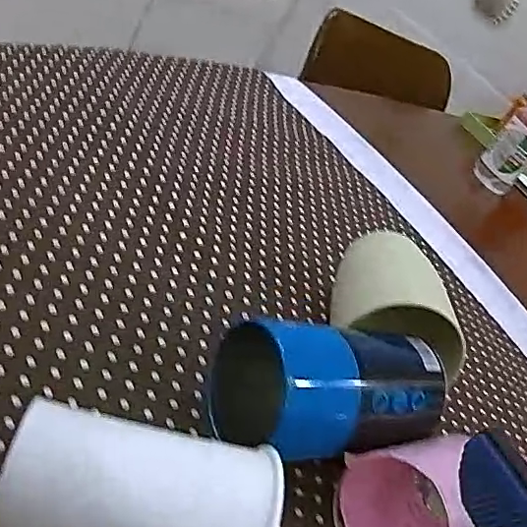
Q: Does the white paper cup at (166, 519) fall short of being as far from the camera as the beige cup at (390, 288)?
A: Yes
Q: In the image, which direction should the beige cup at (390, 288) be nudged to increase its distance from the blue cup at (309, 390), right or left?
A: Right
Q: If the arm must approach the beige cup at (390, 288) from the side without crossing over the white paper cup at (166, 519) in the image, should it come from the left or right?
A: Right
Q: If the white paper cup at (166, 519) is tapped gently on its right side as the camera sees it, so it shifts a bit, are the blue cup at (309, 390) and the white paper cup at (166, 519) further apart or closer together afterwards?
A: Further apart
